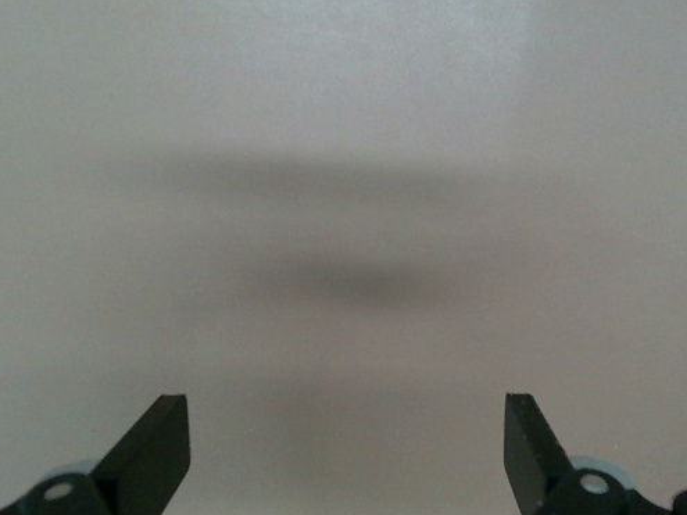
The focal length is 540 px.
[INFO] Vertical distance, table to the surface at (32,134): 0.0cm
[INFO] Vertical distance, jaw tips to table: 28.6cm
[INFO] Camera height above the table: 43.3cm
